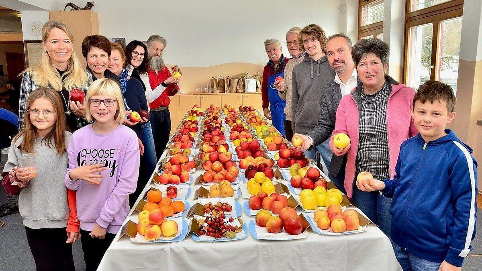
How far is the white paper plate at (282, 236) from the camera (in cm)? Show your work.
Edge pixels: (248, 224), (307, 236)
Real size ≈ 23.9 cm
Size in the image = √((307 − 248)² + (236 − 224)²) = 60 px
Focal length ≈ 360 px
Distance from the camera = focal length × real size ÷ size in the image = 360 × 23.9 ÷ 60 = 143.4 cm
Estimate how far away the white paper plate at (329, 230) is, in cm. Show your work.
Edge pixels: (310, 226), (368, 220)
Real size ≈ 23.6 cm
Size in the image = √((368 − 310)² + (226 − 220)²) = 58 px
Distance from the camera = focal length × real size ÷ size in the image = 360 × 23.6 ÷ 58 = 146.5 cm
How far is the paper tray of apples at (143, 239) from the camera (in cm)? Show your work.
Edge pixels: (131, 242), (188, 223)
Real size ≈ 23.4 cm
Size in the image = √((188 − 131)² + (242 − 223)²) = 60 px
Distance from the camera = focal length × real size ÷ size in the image = 360 × 23.4 ÷ 60 = 140.4 cm
